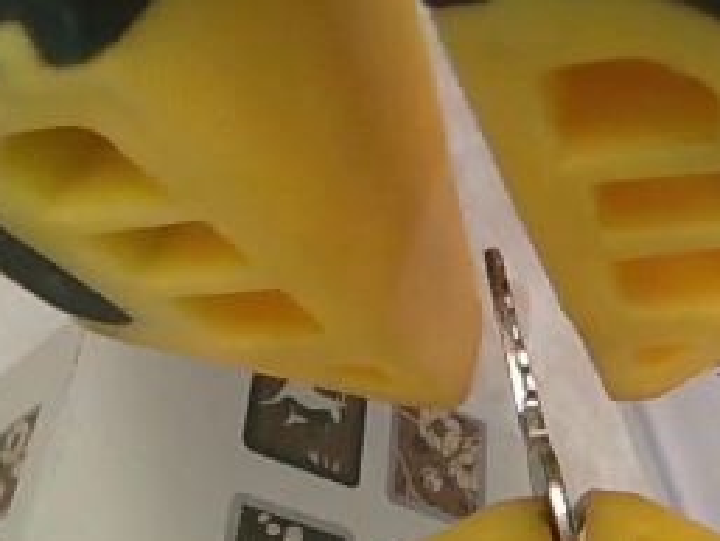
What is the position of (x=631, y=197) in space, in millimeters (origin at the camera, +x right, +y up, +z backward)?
(19, 5, -74)

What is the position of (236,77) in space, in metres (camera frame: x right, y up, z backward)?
(-0.008, 0.013, -0.076)

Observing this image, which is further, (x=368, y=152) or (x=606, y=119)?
(x=368, y=152)

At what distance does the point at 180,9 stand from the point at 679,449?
55.7 centimetres

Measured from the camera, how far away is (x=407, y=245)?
0.10 metres

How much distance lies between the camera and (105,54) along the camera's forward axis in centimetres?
6.5

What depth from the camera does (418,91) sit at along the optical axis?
0.355ft

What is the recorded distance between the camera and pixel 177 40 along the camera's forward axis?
2.75 inches

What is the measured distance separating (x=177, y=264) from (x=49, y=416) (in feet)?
0.69

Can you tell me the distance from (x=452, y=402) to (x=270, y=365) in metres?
0.02

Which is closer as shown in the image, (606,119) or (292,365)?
(606,119)

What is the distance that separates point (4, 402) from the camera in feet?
1.07

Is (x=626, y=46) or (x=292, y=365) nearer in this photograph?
(x=626, y=46)

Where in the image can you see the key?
(528,399)

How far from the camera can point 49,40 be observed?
0.06 m

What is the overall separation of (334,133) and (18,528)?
206 millimetres

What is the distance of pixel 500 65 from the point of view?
0.06 m

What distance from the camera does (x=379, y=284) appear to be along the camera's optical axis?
0.10m
